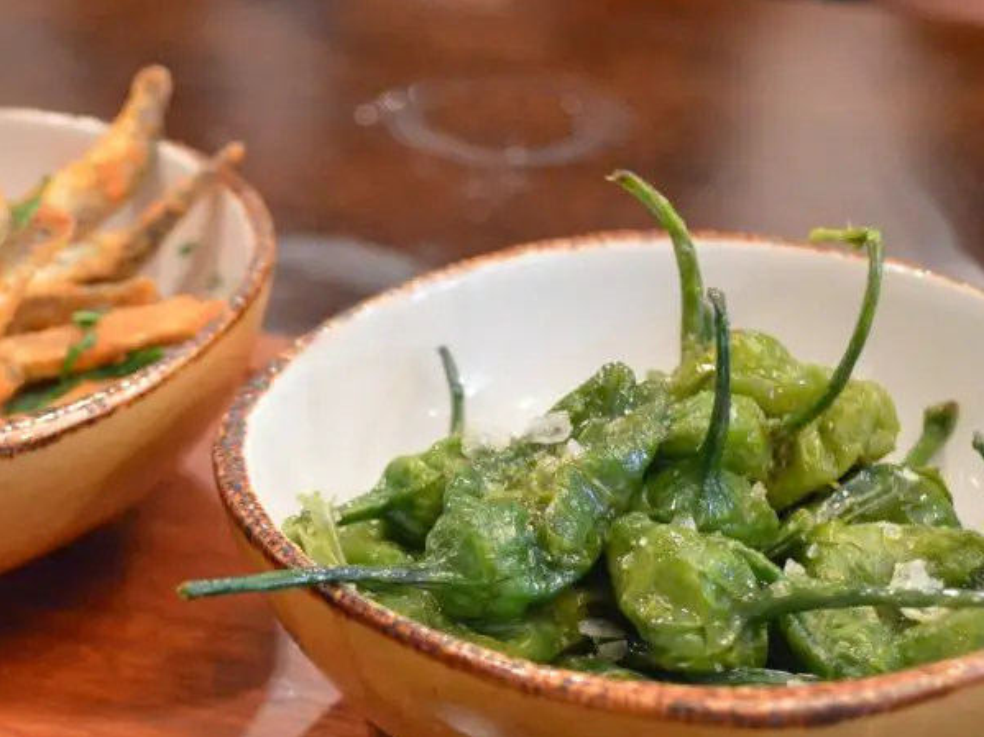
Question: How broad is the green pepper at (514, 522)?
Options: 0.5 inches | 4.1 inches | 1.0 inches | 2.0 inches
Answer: 1.0 inches

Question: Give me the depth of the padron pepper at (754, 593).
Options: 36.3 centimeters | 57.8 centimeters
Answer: 36.3 centimeters

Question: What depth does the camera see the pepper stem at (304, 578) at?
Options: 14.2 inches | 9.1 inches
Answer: 14.2 inches

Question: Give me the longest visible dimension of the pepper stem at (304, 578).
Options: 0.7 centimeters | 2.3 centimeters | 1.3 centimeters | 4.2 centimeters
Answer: 4.2 centimeters

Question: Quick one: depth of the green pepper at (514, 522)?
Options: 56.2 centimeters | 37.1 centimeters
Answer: 37.1 centimeters

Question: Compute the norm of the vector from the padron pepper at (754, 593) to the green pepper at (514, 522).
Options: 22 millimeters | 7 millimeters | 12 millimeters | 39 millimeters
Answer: 39 millimeters

